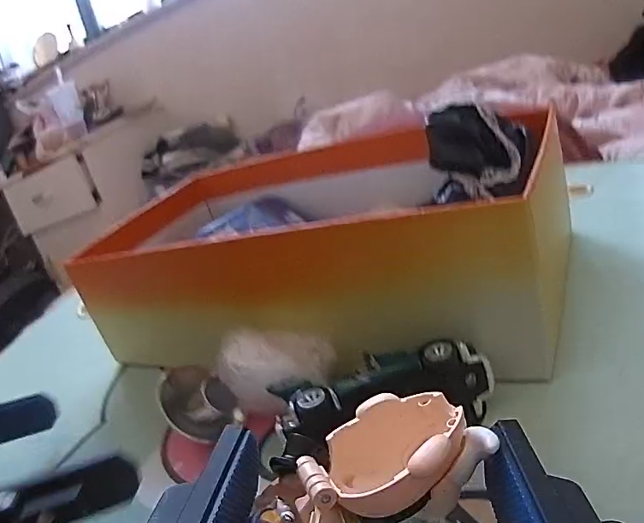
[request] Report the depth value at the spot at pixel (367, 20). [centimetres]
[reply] 131.5 centimetres.
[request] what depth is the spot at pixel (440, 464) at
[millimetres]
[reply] 97 millimetres.
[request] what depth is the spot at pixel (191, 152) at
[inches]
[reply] 59.4 inches.
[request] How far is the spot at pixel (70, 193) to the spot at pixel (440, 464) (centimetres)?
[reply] 148.6 centimetres.
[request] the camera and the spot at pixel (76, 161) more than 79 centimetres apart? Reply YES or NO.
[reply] YES.
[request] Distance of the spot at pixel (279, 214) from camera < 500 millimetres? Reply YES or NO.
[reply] YES.
